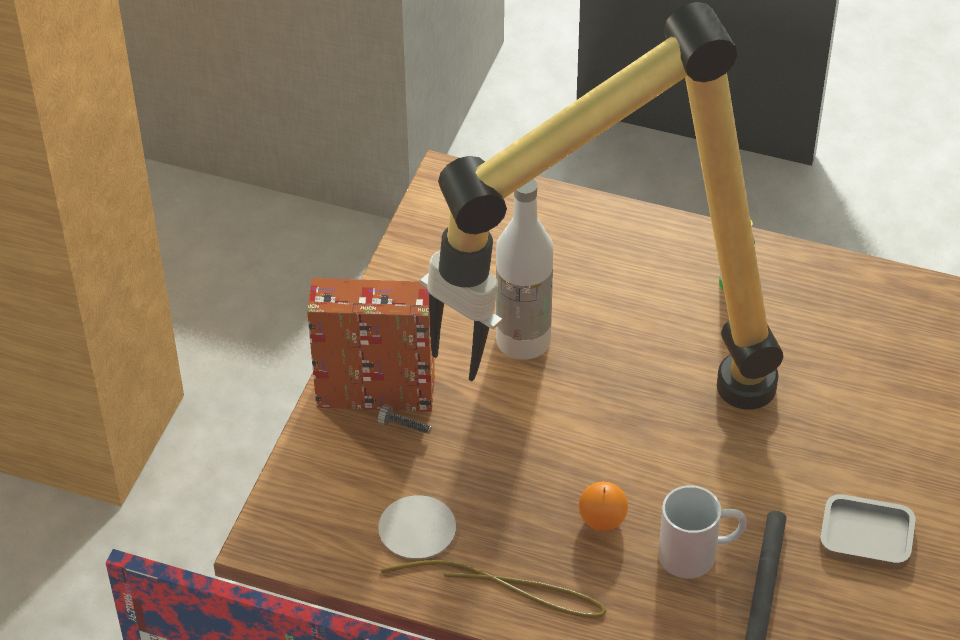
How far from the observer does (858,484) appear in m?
2.886

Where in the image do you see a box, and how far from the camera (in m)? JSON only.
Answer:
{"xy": [371, 344], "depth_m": 2.872}

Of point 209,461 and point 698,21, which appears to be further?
point 209,461

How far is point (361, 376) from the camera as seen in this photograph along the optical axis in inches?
115.04

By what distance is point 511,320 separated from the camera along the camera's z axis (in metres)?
2.977

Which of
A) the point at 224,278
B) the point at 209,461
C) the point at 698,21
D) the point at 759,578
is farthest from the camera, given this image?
the point at 224,278

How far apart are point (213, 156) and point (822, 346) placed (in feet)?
5.499

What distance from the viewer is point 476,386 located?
3.000 meters

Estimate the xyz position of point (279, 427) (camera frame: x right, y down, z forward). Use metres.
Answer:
(-0.360, 0.193, 3.962)

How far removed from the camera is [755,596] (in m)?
2.744

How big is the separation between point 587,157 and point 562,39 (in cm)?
35.9

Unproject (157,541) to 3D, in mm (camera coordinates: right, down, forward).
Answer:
(-556, 382, 3797)

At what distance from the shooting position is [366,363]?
2.902m

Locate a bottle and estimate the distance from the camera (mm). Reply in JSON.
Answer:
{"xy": [524, 280], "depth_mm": 2911}

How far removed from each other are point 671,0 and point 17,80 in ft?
4.996

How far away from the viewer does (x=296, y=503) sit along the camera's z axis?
287.0 cm

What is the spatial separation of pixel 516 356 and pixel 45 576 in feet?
3.729

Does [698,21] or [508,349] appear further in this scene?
[508,349]

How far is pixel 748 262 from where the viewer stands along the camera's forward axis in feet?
9.059
